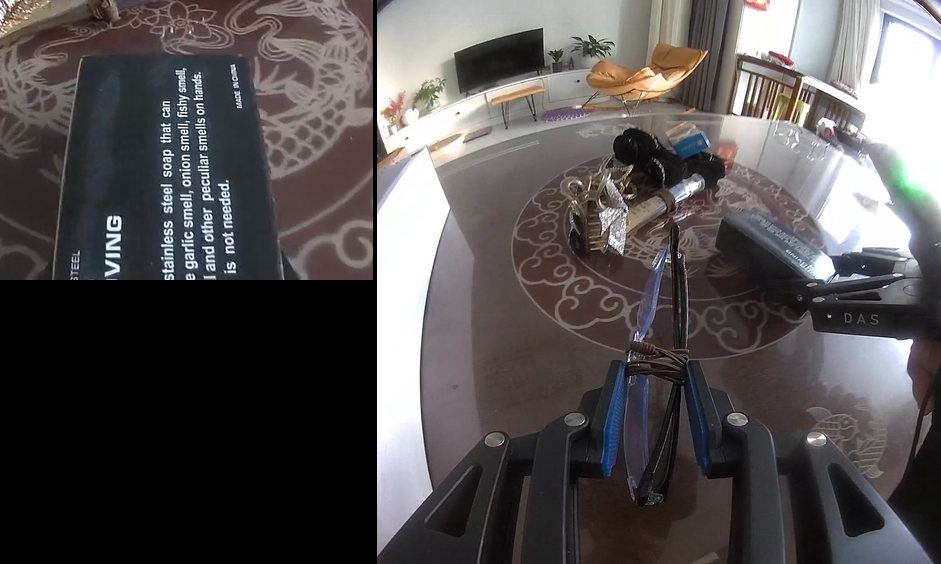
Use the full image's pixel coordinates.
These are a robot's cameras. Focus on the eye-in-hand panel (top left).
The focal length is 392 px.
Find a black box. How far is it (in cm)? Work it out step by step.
Location: (166, 218)
Opposite edges: (58, 220), (276, 220)
Size in the image = 276 - 58 = 218 px
True size: about 6.1 cm
Distance from the camera = focal length * true size / size in the image = 392 * 6.1 / 218 = 11.0 cm
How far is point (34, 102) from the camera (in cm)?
18.5
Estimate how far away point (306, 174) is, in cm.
15.5
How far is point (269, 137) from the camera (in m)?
0.17
